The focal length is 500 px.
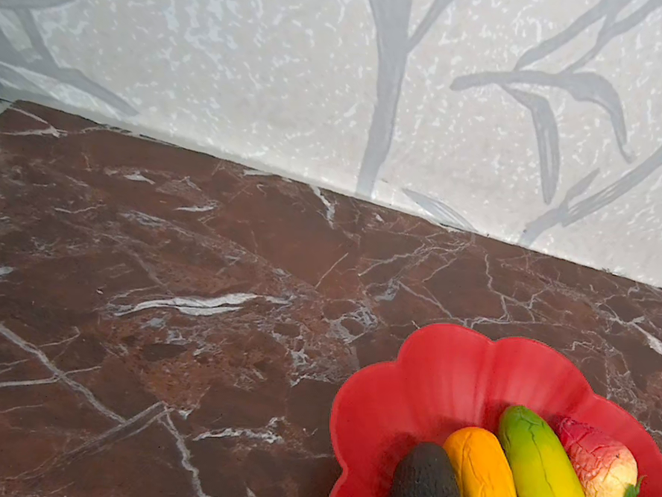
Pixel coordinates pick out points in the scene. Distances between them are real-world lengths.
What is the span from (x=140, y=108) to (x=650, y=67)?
51.6 cm

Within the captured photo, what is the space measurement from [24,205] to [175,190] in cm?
11.2

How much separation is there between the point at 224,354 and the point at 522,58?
374 mm

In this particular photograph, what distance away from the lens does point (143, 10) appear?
533mm

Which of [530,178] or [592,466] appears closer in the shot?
[592,466]

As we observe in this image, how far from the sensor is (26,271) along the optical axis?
40.8 cm

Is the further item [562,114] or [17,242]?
[562,114]

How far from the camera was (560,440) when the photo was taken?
1.076ft

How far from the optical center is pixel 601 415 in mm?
343

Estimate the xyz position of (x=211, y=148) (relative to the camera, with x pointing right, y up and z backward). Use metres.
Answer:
(-0.122, 0.095, -0.597)

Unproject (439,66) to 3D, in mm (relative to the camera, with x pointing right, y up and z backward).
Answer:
(110, 163, -509)

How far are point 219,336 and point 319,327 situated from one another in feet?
0.253

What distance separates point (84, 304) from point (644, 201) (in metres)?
0.563

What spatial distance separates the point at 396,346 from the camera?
0.418 m

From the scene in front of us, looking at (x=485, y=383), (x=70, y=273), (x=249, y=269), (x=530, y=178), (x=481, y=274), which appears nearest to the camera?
(x=485, y=383)

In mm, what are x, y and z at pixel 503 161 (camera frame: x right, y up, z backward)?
(193, 89, -547)

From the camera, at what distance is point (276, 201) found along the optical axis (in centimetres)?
52.5

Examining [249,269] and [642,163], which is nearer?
[249,269]

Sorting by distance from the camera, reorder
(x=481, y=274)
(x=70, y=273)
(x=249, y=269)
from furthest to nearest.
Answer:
1. (x=481, y=274)
2. (x=249, y=269)
3. (x=70, y=273)

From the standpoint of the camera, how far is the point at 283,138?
57.9 centimetres

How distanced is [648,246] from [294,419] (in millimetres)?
485

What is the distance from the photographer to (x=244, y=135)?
1.919 feet

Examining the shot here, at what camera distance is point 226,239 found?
47.3 cm
